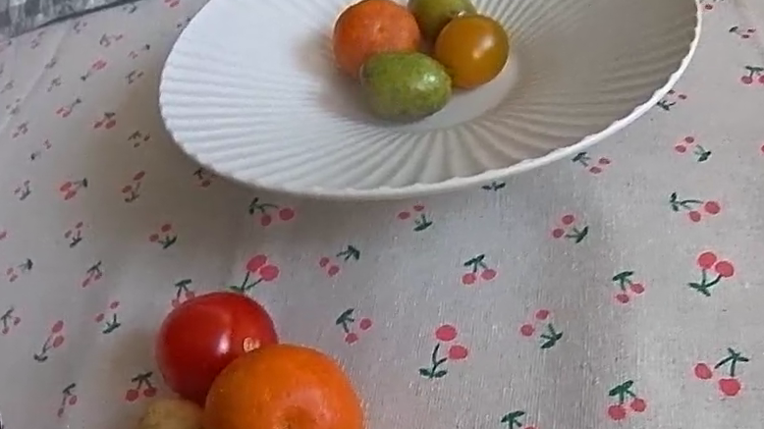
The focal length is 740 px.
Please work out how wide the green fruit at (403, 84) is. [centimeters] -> 3.3cm
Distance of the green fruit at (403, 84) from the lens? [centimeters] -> 26.7cm
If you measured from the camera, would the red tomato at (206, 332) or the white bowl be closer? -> the red tomato
